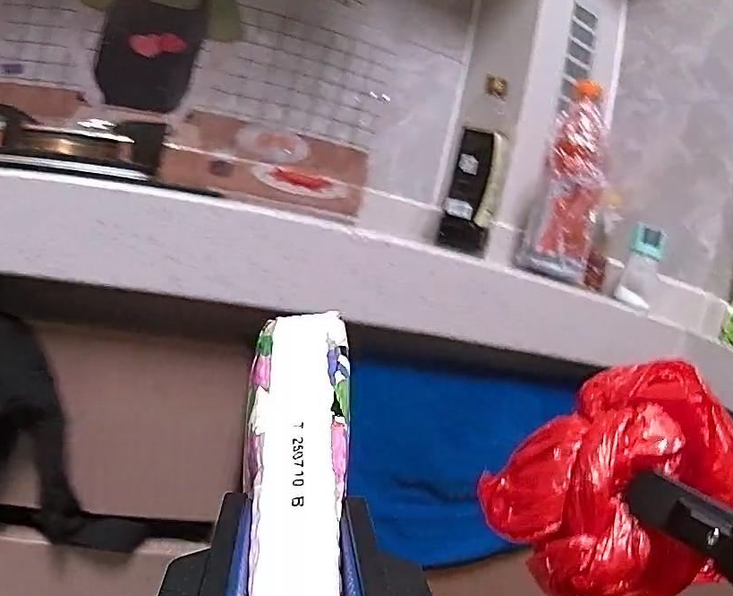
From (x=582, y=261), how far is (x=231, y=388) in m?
0.564

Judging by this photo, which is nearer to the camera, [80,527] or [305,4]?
[80,527]

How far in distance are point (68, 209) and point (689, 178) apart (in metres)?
0.825

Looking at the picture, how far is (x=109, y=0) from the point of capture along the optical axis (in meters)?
0.702

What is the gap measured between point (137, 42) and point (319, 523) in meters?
0.851

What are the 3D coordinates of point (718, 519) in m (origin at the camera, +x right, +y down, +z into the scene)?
(0.118, 0.066, 0.142)

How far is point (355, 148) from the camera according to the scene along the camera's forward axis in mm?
926

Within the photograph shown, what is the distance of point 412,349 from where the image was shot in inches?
14.54

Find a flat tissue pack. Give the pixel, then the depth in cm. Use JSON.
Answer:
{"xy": [297, 513], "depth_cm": 9.9}

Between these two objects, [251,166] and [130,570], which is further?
[251,166]

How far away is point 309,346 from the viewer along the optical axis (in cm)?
14.3

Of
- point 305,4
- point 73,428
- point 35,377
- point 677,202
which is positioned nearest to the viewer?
point 35,377

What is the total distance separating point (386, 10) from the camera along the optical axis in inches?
34.85

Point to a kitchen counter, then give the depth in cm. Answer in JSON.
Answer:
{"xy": [22, 218], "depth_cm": 23.5}

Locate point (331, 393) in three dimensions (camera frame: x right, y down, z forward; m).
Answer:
(-0.008, 0.022, 0.128)

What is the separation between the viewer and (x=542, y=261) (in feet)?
2.372

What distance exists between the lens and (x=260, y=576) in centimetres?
8.8

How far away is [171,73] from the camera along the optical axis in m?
0.774

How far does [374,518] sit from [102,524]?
19.6 centimetres
